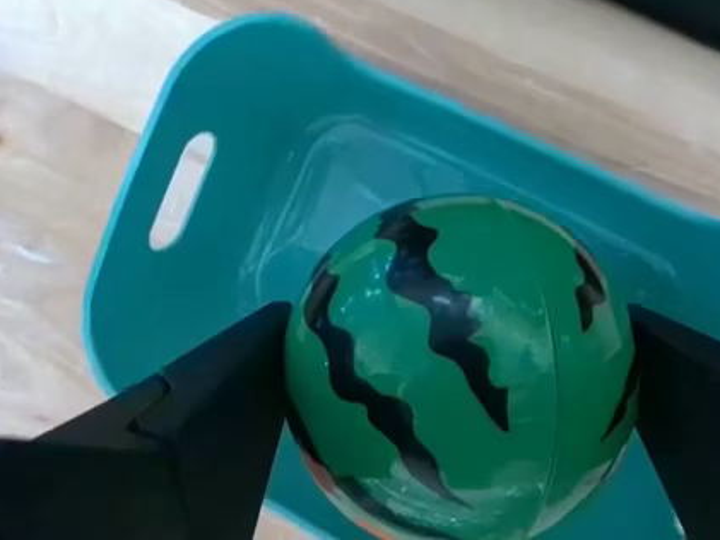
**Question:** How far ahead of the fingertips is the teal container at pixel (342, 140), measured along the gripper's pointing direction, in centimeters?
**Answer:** 8.5

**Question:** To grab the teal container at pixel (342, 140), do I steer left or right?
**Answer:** left

